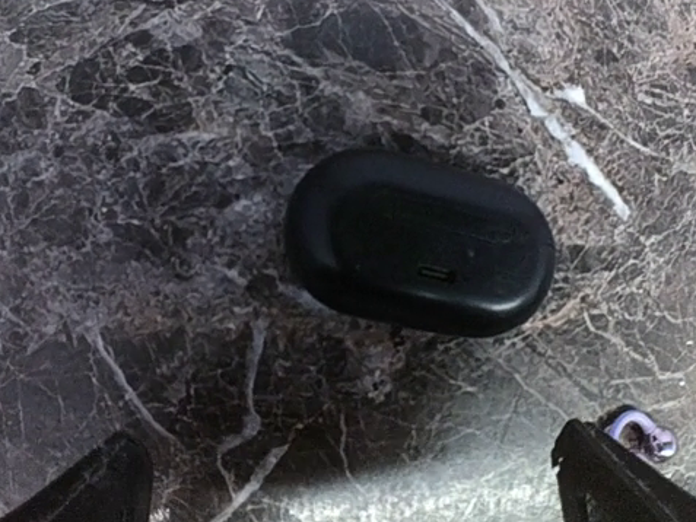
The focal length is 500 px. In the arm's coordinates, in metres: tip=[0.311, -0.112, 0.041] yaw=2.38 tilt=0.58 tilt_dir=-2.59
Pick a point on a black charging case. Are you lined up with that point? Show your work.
Black charging case: at (400, 239)
Spot straight below the gripper: (337, 423)
Offset right in the picture ≈ 0.012 m
Offset up in the picture ≈ 0.047 m
Picture right, in the arm's axes = (cos(yaw), sin(yaw)) = (cos(2.38), sin(2.38)) = (-0.724, 0.690)
Picture up, in the arm's axes = (-sin(yaw), cos(yaw)) = (-0.690, -0.724)
Move = offset right × picture right + offset up × picture up = 0.012 × (-0.724, 0.690) + 0.047 × (-0.690, -0.724) = (-0.041, -0.026) m
New position = tip + move = (0.311, -0.112) + (-0.041, -0.026) = (0.270, -0.138) m
Length of the move = √((-0.041)² + (-0.026)²) = 0.049 m
Lined up (within 0.02 m)? 0.049 ≥ 0.02, so no
